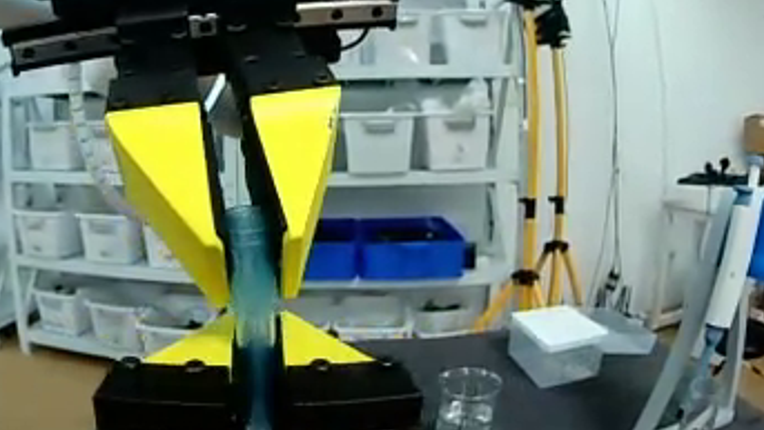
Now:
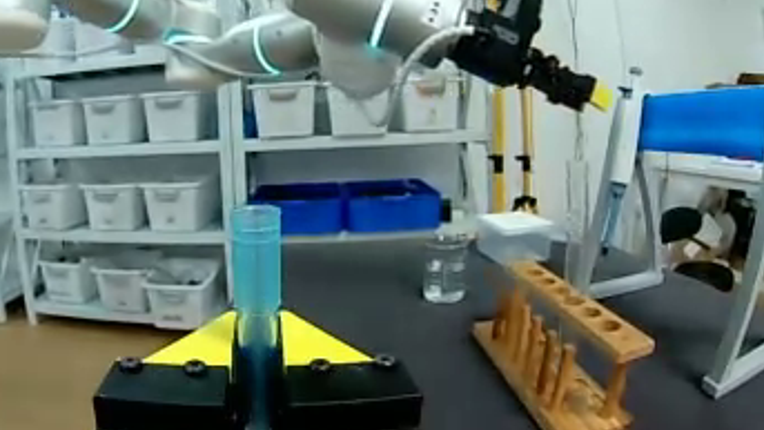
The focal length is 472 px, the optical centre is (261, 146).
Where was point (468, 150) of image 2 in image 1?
[497, 190]
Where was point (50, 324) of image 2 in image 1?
[42, 354]
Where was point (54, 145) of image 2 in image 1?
[50, 170]
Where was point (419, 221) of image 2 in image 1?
[440, 269]
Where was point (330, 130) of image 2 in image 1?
[347, 166]
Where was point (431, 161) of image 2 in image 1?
[456, 201]
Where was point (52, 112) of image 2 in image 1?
[49, 134]
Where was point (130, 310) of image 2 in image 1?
[123, 348]
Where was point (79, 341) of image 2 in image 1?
[71, 374]
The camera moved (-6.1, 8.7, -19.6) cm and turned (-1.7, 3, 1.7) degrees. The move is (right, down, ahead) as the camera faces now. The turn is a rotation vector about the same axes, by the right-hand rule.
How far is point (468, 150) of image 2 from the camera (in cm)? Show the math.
Same point in image 1: (497, 190)
Lens distortion: too large to triangulate
Depth by eye ≈ 238.4 cm
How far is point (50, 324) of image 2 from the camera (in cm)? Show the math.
Same point in image 1: (42, 354)
Lens distortion: too large to triangulate
Depth by eye ≈ 224.4 cm
